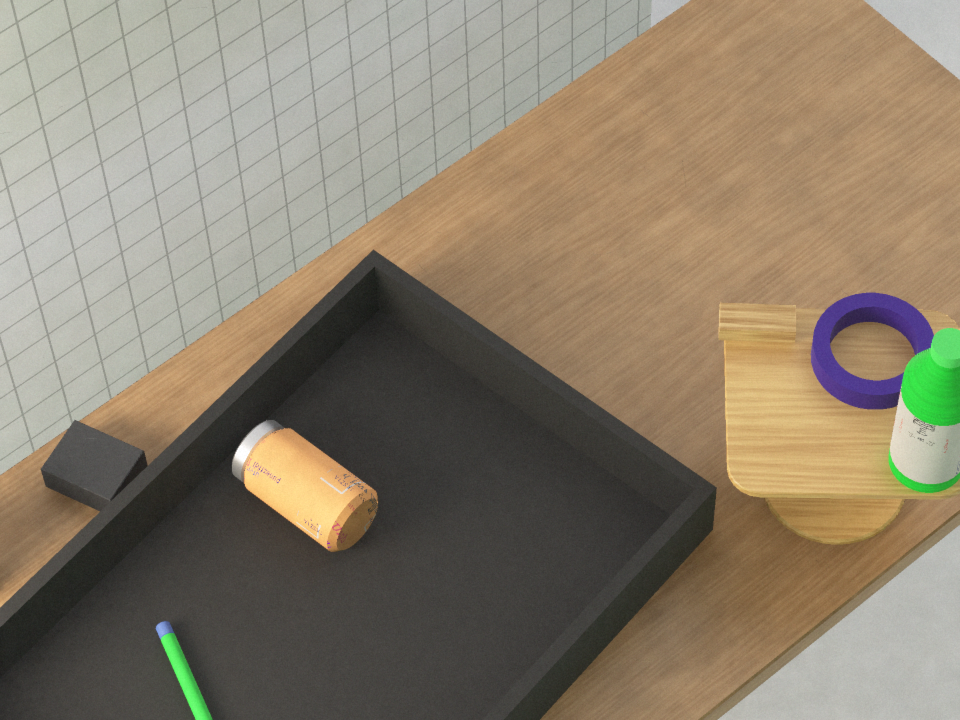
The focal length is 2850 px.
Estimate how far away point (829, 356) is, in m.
2.453
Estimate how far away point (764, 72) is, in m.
2.830
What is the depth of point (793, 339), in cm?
248.4
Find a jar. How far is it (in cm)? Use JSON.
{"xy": [305, 485], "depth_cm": 250.7}
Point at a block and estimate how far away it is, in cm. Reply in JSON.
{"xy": [757, 322], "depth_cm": 248.0}
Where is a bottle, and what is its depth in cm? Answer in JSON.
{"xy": [929, 418], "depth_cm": 230.9}
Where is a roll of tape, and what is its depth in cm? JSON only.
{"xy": [860, 313], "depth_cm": 248.7}
